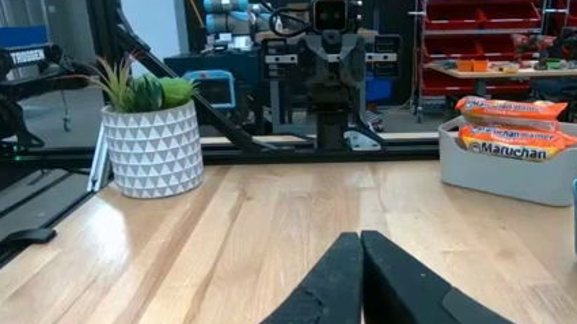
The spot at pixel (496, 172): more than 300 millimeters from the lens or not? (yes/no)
Yes
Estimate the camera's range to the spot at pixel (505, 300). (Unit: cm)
37.1 centimeters
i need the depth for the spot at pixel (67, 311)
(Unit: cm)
39.2 centimeters
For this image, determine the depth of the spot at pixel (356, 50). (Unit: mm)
547 millimeters
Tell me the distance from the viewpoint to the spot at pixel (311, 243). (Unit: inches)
19.1 inches
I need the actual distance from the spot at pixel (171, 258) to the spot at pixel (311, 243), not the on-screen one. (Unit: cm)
15.1 centimeters
